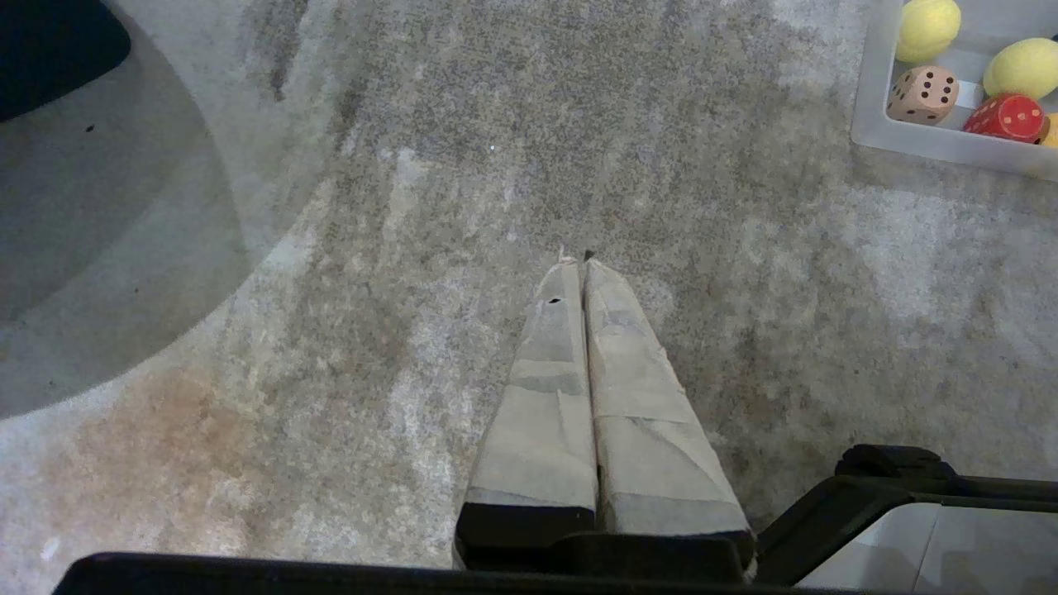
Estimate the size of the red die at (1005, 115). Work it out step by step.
Actual size ≈ 4.7 cm
Edge pixels: (1001, 138), (1009, 94)
Apparent size = √((1009 - 1001)² + (138 - 94)²) = 45 px
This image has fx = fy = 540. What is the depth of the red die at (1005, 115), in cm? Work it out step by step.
Distance = focal length × actual size / apparent size = 540 × 4.7 / 45 = 56.4 cm
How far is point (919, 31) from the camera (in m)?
0.558
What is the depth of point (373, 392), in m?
0.601
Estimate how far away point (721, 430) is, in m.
0.587
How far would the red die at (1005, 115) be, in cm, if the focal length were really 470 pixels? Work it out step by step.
Distance = focal length × actual size / apparent size = 470 × 4.7 / 45 = 49.1 cm
